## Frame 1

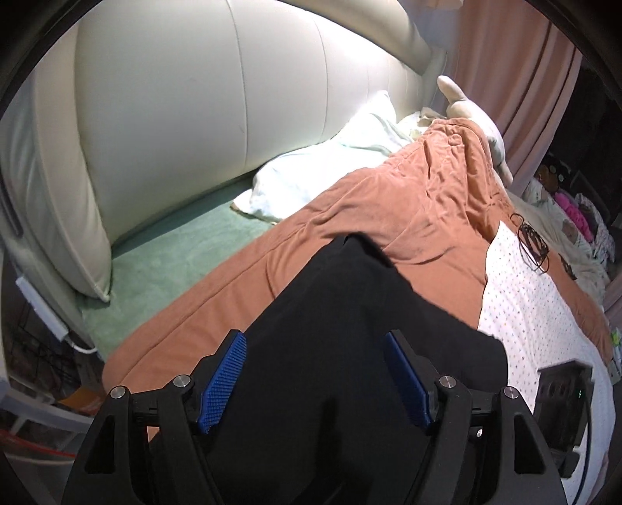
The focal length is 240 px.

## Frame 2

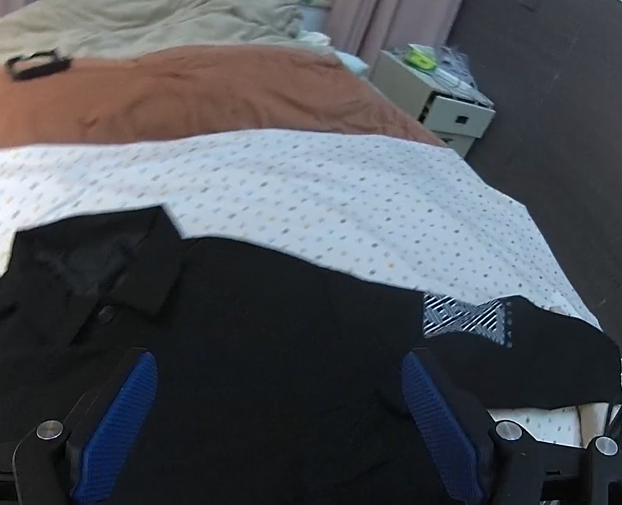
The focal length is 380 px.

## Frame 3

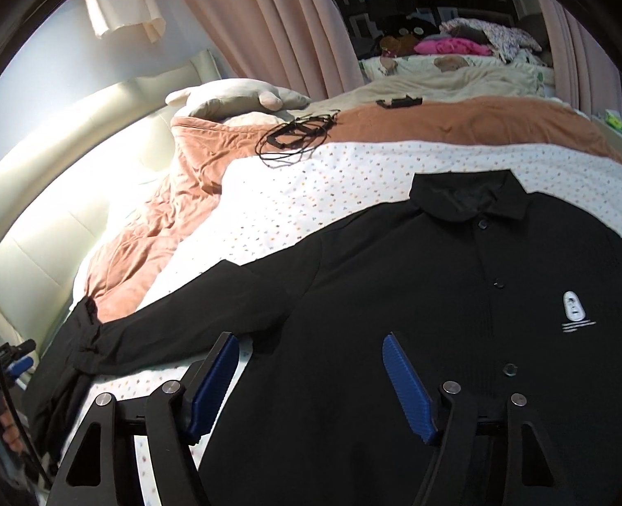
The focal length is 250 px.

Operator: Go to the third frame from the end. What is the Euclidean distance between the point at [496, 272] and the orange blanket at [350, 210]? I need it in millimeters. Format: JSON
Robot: {"result_mm": 462}
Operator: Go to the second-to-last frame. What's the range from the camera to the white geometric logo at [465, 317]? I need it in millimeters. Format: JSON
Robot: {"result_mm": 447}
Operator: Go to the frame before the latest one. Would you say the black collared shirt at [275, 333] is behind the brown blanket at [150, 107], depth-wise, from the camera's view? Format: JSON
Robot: {"result": false}
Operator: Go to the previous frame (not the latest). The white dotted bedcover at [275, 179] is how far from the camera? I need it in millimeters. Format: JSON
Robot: {"result_mm": 562}
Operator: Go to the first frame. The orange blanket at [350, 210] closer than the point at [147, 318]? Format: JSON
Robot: {"result": false}
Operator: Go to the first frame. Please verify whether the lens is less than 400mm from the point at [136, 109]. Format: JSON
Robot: {"result": true}
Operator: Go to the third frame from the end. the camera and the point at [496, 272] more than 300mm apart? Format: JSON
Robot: {"result": true}
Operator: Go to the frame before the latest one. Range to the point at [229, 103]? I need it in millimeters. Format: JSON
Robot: {"result_mm": 577}
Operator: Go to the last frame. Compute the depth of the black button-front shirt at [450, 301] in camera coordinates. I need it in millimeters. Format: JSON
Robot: {"result_mm": 219}
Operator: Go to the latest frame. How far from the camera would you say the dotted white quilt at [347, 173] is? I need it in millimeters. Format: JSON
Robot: {"result_mm": 541}
